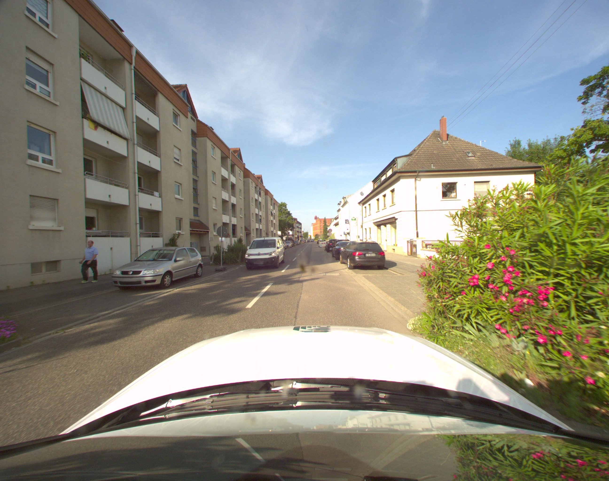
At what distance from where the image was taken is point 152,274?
24.4 ft

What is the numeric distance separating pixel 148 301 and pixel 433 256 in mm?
7131

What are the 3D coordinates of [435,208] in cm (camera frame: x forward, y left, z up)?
(1923, -1066, 254)

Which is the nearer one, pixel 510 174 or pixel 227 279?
pixel 227 279

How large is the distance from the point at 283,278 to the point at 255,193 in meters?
36.0

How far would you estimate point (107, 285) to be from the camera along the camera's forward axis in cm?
893

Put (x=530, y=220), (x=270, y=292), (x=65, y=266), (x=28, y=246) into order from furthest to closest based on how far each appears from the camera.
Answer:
(x=65, y=266)
(x=28, y=246)
(x=270, y=292)
(x=530, y=220)

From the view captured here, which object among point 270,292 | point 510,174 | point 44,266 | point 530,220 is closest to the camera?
point 530,220

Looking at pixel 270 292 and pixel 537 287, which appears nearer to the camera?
pixel 537 287

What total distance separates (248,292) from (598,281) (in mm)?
6602

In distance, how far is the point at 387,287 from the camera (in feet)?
22.8

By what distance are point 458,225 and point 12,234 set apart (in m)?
13.5

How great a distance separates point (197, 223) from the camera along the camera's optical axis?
22441 mm

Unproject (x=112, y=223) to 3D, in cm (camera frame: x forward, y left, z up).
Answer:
(1319, 1135, 88)

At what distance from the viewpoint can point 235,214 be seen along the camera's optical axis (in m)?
31.8

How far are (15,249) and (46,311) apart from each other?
4.85 metres

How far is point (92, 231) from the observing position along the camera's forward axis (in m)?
12.2

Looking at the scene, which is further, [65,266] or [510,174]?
[510,174]

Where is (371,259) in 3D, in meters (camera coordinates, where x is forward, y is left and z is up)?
(10.64, -2.92, -0.94)

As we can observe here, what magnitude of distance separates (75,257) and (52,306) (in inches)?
222

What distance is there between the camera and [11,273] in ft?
26.1

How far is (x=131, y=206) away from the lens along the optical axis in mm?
13287

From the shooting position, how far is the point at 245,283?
8259mm
